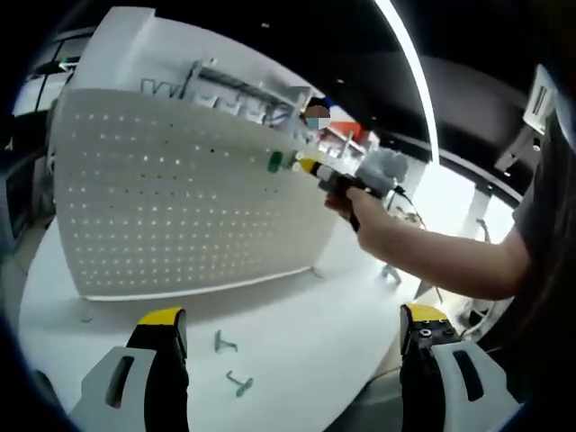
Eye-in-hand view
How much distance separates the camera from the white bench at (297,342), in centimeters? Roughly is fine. The depth is 35 centimeters.
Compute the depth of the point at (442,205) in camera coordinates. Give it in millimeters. 4022 millimeters or so.
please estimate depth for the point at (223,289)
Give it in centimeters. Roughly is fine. Close to 42 centimeters.
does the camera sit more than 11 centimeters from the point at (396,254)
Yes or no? yes
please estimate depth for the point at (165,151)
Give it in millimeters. It's 219 millimeters away.
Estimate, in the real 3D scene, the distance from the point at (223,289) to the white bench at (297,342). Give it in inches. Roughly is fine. Close to 8 inches.
